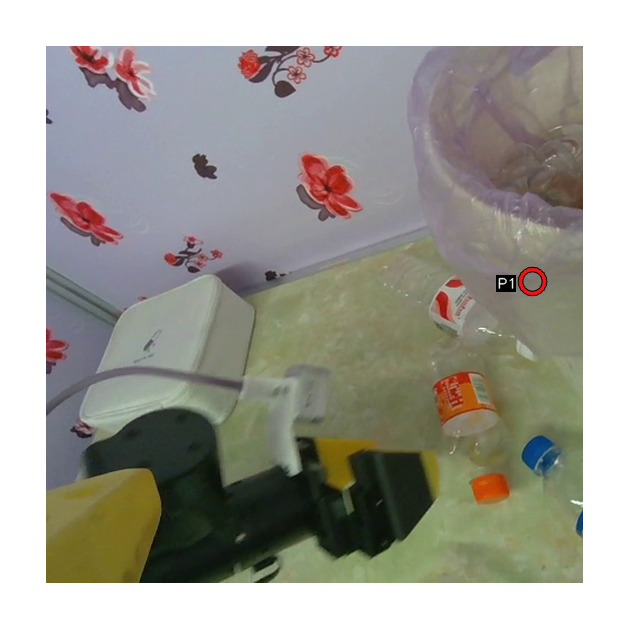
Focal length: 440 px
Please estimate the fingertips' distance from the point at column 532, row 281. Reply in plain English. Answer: Straight-line range from the fingertips to the point at column 532, row 281: 11 cm.
